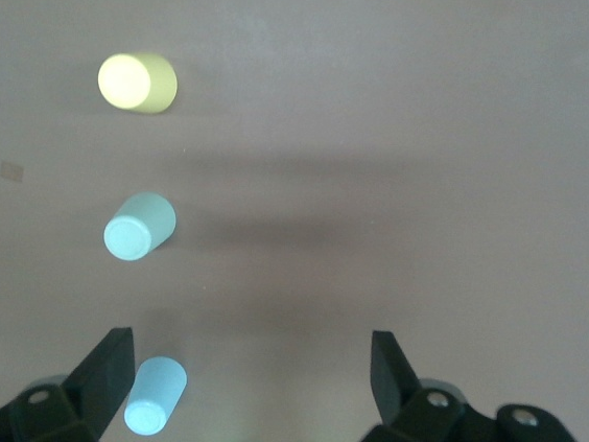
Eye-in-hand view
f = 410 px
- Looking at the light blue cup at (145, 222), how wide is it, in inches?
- 2.5 in
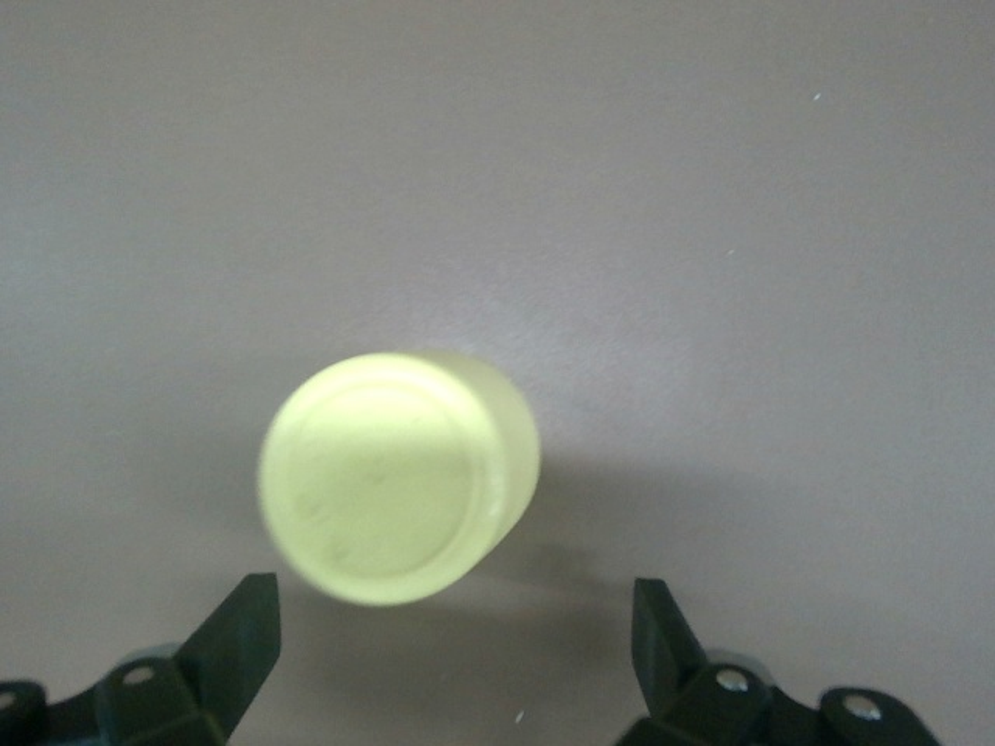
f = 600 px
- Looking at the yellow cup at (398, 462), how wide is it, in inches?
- 2.2 in
